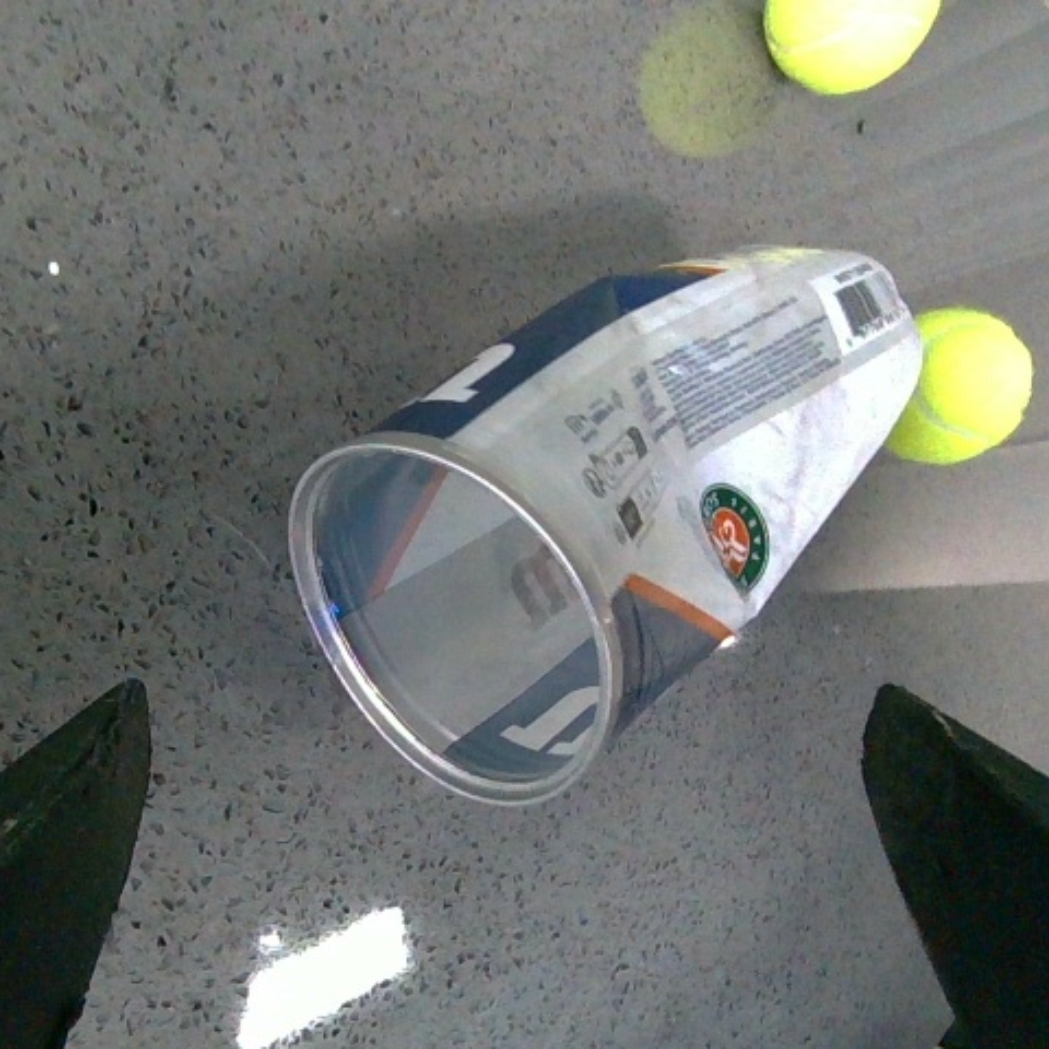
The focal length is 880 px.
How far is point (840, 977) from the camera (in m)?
0.333
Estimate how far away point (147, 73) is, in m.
0.183
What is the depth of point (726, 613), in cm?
17.8
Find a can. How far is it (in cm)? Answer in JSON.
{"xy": [567, 523], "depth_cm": 14.5}
